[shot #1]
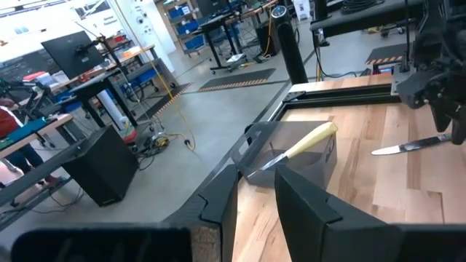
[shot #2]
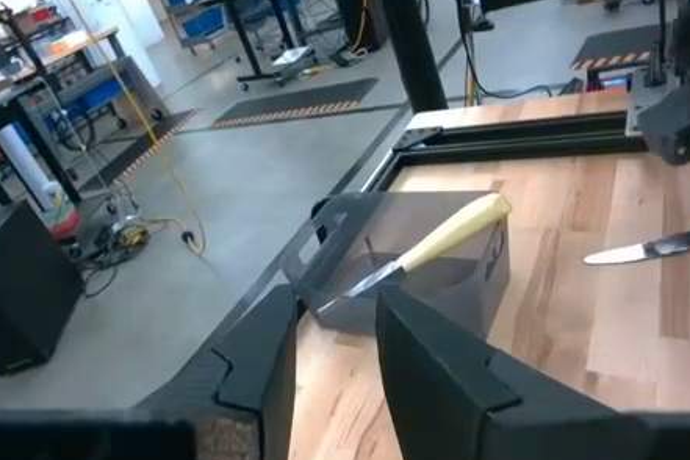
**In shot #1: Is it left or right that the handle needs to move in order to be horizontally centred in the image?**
left

